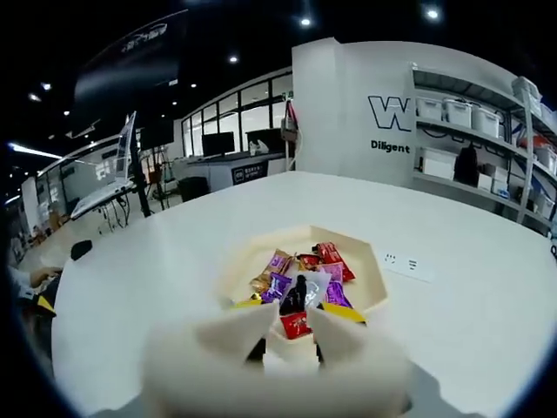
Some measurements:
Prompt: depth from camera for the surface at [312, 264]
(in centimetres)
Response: around 24.2 centimetres

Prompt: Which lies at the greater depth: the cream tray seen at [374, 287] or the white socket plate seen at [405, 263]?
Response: the white socket plate

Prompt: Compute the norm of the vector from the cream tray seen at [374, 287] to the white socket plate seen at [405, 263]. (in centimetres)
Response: around 11.4 centimetres

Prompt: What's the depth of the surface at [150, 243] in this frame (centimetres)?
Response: around 33.8 centimetres

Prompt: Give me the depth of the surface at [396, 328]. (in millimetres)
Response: around 156 millimetres

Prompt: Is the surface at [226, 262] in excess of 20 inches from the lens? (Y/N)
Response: N

